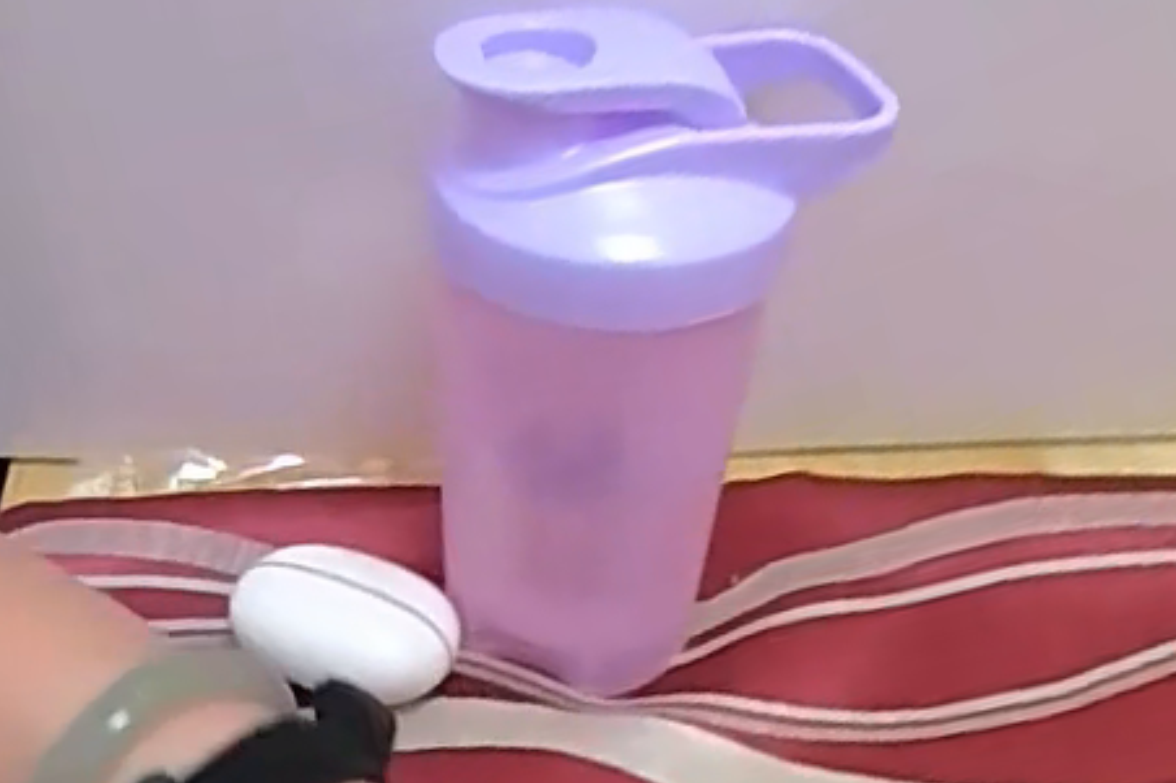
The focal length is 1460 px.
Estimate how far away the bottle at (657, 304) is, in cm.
37.6
